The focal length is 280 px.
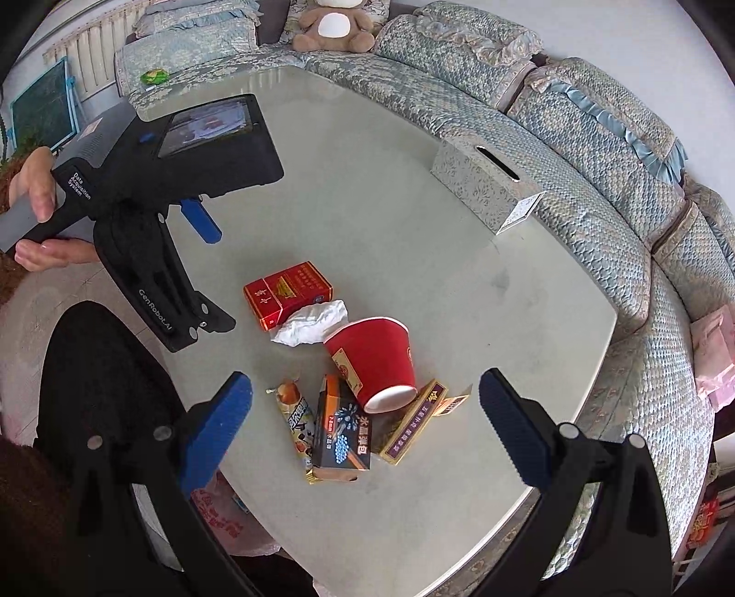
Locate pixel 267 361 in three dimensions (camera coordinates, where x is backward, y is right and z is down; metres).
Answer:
(-0.292, -0.111, 0.074)

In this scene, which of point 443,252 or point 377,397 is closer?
point 377,397

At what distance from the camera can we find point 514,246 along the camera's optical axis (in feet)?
1.463

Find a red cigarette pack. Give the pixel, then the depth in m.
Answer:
[287,294], 0.297 m

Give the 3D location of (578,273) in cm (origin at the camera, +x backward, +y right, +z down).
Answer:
(-44.8, 41.8, -4.1)

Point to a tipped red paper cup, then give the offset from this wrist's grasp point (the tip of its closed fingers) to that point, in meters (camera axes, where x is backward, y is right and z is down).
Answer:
(372,362), offset (-0.118, 0.002, 0.024)

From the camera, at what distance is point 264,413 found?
0.263 metres

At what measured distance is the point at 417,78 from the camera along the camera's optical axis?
104.9cm

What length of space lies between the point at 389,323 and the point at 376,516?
20.8 cm

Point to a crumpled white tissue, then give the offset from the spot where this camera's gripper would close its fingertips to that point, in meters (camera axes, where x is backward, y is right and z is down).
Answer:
[312, 329], offset (-0.146, -0.056, -0.002)

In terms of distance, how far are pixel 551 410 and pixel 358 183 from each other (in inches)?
18.31

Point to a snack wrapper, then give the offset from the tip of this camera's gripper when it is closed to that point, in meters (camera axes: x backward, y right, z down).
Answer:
[296, 418], offset (-0.116, -0.070, 0.082)

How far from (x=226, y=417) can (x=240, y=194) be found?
16.42 inches

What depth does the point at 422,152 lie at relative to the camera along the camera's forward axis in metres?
0.547

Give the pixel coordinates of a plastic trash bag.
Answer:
[225,519]

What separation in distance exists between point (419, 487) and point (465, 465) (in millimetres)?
58

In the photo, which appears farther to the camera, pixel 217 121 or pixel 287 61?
pixel 287 61

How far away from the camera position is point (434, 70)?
3.619ft

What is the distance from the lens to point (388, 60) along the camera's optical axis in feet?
3.907

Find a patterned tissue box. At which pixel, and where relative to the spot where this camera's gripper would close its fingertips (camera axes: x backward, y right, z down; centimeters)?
(486,183), offset (-28.5, 19.5, -22.0)

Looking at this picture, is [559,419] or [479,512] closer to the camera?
[479,512]

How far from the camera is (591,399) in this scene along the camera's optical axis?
0.512 m

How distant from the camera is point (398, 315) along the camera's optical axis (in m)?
0.345
